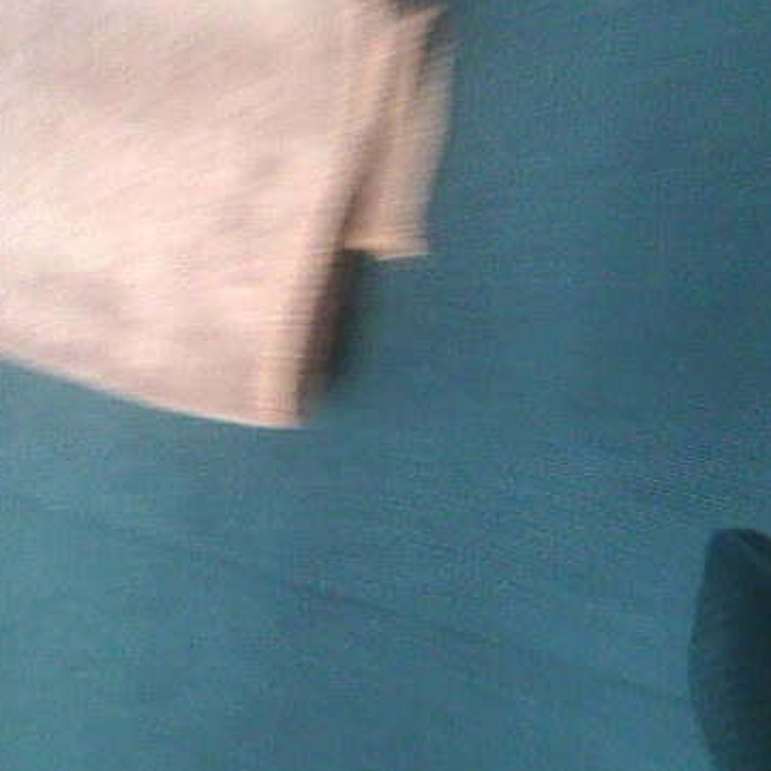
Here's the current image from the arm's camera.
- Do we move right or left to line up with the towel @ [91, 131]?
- Left
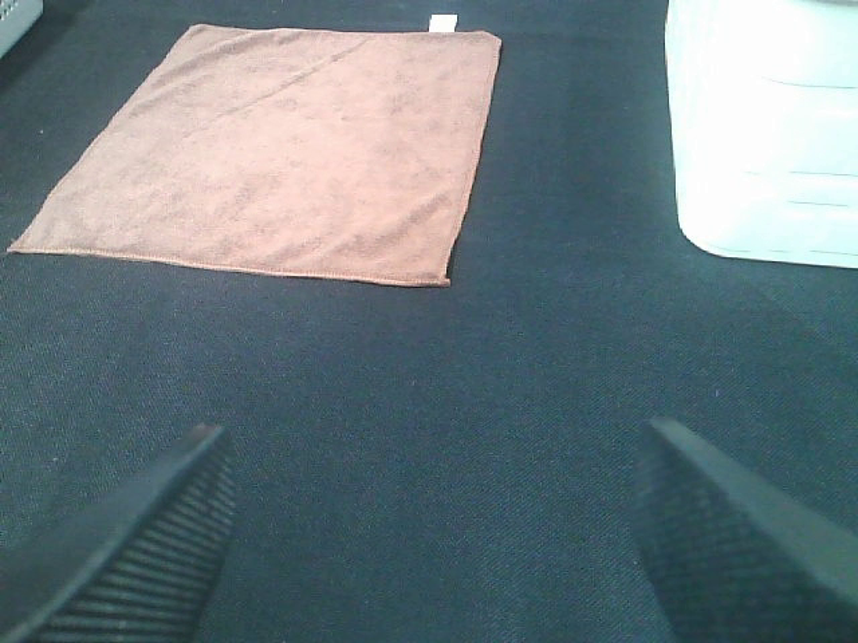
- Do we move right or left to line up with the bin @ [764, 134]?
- Right
